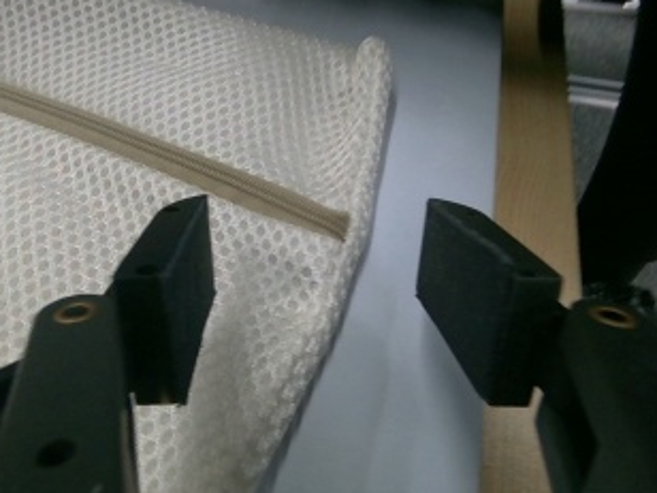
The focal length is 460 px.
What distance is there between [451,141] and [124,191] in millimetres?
105

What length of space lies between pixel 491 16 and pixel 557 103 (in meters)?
0.044

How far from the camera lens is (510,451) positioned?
0.120 metres

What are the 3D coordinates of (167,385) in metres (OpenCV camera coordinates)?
(-0.027, 0.024, 0.076)

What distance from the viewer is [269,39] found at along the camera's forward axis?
16.2 cm

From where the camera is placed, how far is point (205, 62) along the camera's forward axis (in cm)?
15.5

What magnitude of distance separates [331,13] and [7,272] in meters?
0.152

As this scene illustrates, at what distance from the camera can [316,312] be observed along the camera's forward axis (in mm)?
118

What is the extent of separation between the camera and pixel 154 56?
0.156m

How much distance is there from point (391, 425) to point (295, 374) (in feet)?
0.084

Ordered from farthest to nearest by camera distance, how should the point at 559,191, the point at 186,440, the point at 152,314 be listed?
the point at 559,191
the point at 186,440
the point at 152,314

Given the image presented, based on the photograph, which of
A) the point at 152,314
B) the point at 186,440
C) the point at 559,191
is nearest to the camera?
the point at 152,314

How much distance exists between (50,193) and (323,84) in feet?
0.304

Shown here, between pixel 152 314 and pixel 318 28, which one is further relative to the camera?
pixel 318 28

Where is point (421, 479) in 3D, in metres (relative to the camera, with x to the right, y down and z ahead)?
(0.021, 0.052, 0.106)

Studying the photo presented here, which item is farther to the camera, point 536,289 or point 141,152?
point 141,152

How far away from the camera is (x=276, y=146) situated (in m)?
0.143

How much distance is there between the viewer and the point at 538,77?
7.85 inches

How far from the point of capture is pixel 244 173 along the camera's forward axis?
0.133 m

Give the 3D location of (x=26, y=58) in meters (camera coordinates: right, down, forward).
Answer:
(-0.107, -0.067, 0.154)

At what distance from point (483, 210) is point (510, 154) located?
0.046 metres

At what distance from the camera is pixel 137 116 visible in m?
0.145

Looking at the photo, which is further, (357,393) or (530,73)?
(530,73)
